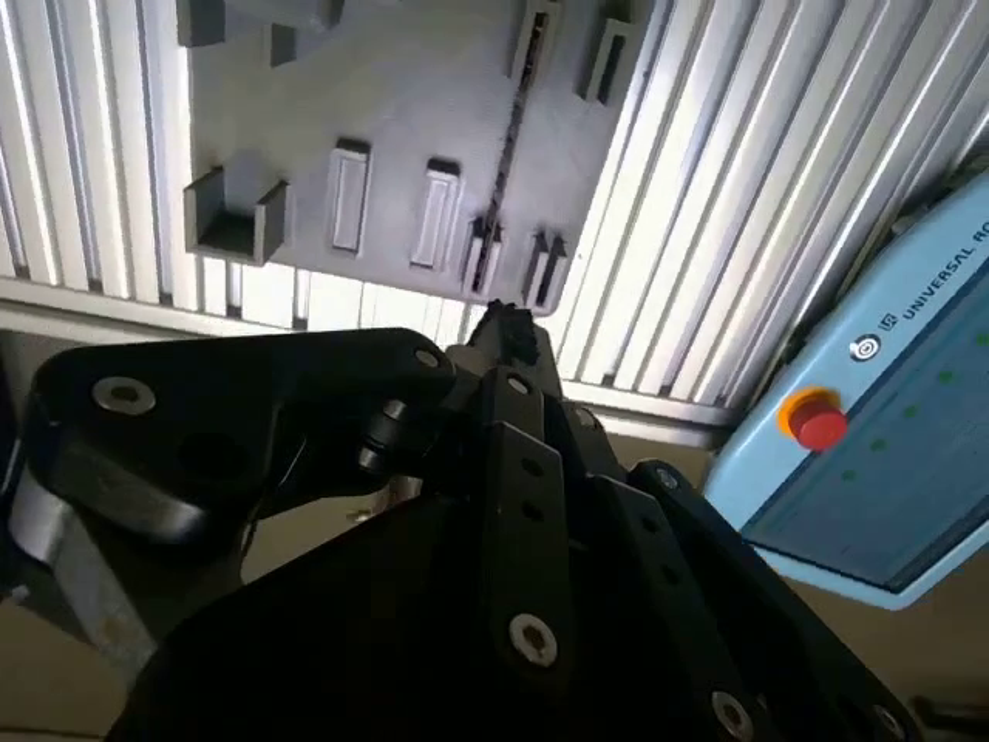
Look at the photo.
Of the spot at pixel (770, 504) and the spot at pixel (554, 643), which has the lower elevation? the spot at pixel (770, 504)
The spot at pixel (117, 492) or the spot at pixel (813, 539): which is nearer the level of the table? the spot at pixel (813, 539)
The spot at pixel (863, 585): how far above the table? approximately 1.6 inches
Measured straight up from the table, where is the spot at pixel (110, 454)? approximately 11.1 inches
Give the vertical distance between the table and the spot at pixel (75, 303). approximately 0.0 inches
